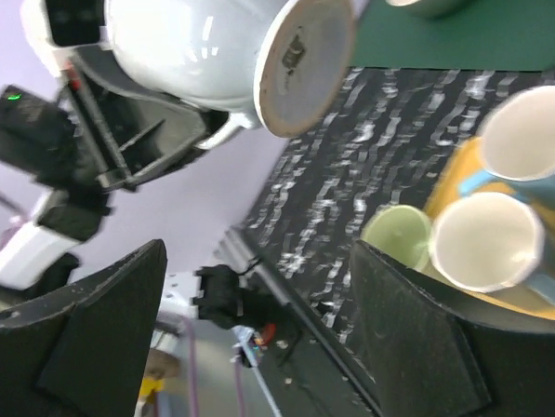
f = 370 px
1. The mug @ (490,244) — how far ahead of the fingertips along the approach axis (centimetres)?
approximately 7.2 centimetres
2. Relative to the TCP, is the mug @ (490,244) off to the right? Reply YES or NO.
YES
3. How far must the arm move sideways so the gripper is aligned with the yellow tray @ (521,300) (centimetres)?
20.0 centimetres right
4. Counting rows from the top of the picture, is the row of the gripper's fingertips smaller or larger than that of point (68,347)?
smaller
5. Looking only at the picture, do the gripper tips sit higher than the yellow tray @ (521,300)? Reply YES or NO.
YES
